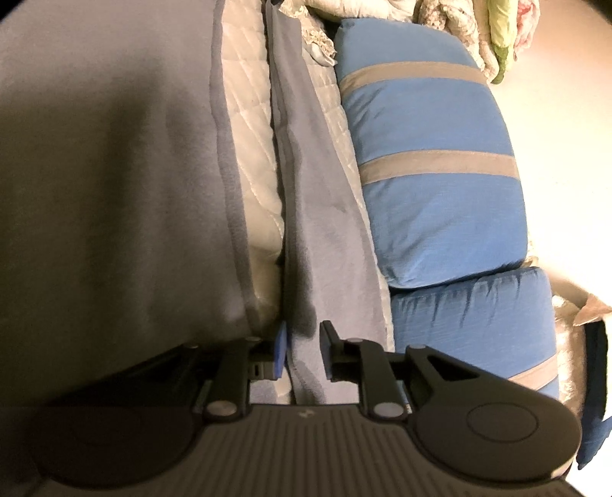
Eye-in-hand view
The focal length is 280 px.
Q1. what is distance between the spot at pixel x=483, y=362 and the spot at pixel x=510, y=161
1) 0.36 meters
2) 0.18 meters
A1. 1

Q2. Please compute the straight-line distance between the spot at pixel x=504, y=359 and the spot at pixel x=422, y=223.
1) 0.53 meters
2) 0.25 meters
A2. 2

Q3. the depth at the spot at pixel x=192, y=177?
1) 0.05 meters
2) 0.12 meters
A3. 2

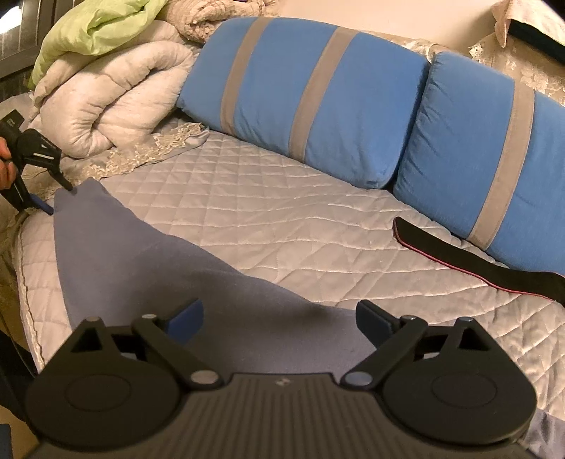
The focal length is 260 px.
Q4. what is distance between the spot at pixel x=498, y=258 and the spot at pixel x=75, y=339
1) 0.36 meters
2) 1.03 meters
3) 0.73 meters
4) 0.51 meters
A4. 4

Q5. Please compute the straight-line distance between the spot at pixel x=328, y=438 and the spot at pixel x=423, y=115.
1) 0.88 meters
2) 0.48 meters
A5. 2

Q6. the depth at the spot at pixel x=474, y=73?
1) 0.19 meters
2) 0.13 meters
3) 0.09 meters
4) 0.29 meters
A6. 4

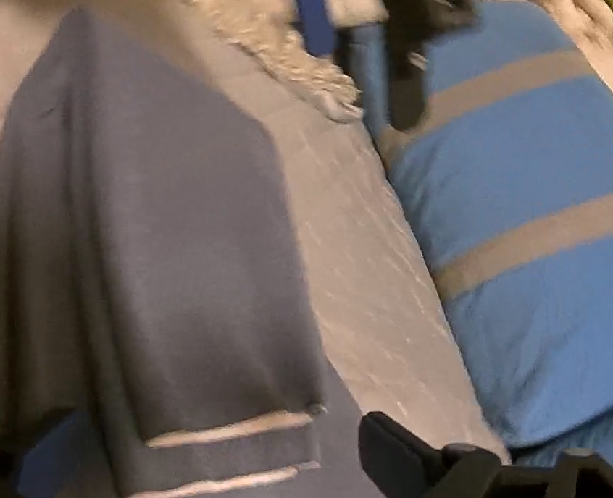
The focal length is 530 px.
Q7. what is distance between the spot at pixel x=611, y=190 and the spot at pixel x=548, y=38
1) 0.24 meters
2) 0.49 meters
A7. 1

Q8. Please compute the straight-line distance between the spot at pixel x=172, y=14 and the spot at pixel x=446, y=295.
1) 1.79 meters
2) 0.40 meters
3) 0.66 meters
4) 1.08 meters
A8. 2

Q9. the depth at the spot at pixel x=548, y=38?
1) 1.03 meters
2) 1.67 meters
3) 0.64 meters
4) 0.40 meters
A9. 3

